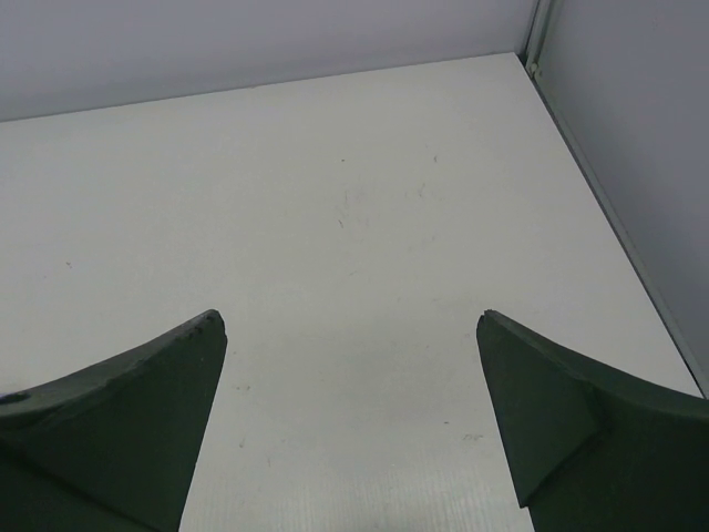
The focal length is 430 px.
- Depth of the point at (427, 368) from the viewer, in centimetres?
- 39.8 centimetres
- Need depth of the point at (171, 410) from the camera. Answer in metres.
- 0.105 metres
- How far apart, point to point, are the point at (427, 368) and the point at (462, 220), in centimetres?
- 18.0 centimetres
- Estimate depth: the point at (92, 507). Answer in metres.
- 0.075 metres
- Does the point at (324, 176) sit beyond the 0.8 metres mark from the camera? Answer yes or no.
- no
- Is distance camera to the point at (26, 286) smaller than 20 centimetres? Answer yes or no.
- no
